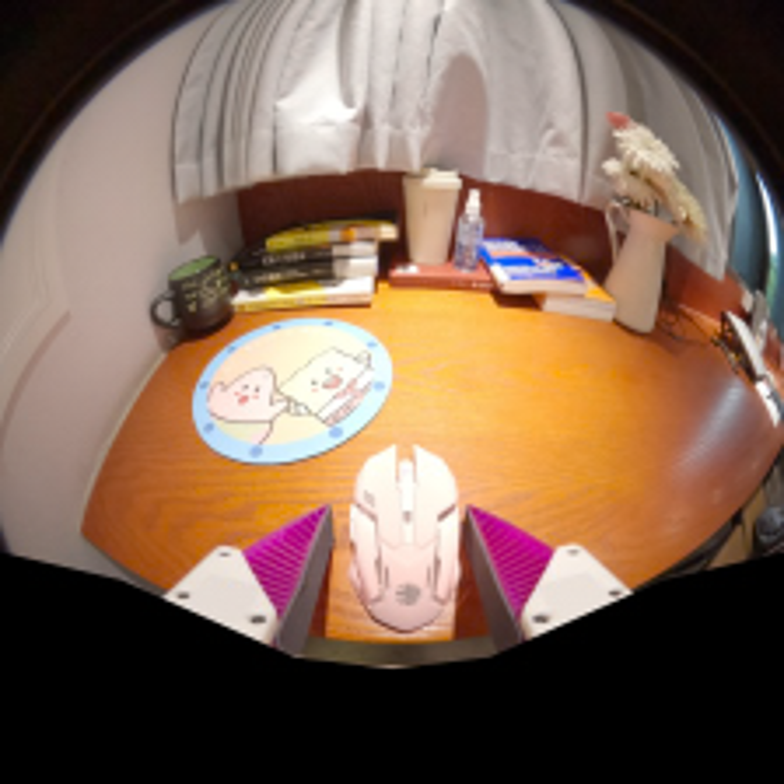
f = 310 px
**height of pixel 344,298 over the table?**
1.5 cm.

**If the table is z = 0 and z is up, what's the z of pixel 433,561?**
3.7 cm.

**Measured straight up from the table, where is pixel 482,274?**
2.5 cm.

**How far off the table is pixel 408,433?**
0.0 cm.

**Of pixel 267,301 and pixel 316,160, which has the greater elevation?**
Pixel 316,160.

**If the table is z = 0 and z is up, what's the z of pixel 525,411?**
0.0 cm.

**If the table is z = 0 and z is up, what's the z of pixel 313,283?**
2.7 cm.

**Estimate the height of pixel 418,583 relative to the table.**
3.4 cm.

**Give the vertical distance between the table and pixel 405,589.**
3.2 cm.

